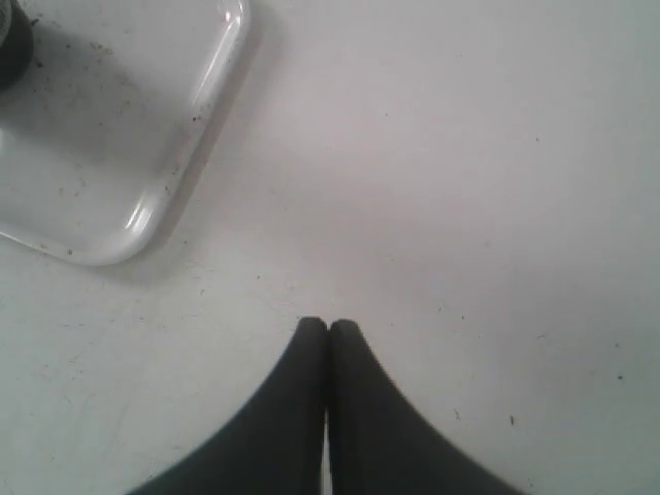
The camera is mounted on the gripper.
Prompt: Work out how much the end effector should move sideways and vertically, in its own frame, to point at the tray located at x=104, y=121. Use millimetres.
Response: It's 126 millimetres to the left and 26 millimetres up.

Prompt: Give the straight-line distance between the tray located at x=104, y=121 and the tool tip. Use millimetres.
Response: It's 235 millimetres.

